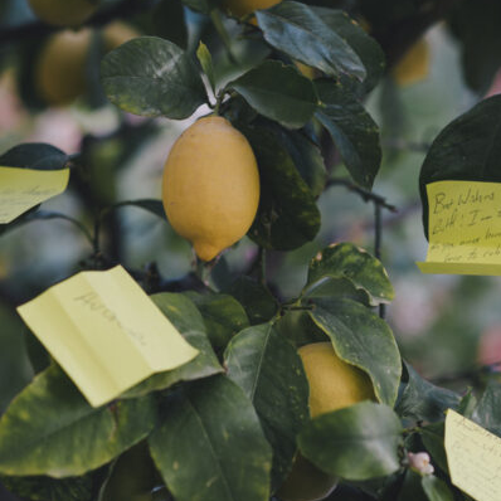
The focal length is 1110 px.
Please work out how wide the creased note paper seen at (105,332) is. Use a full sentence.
Measured across, the creased note paper seen at (105,332) comes to 72 millimeters.

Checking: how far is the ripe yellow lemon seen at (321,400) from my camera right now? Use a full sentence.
The ripe yellow lemon seen at (321,400) has a depth from the camera of 689 millimeters.

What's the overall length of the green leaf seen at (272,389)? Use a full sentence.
At its longest, the green leaf seen at (272,389) measures roughly 88 millimeters.

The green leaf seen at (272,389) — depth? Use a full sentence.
The green leaf seen at (272,389) has a depth from the camera of 667 millimeters.

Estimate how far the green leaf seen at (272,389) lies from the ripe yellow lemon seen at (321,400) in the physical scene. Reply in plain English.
Straight-line distance, the ripe yellow lemon seen at (321,400) to the green leaf seen at (272,389): 38 millimeters.

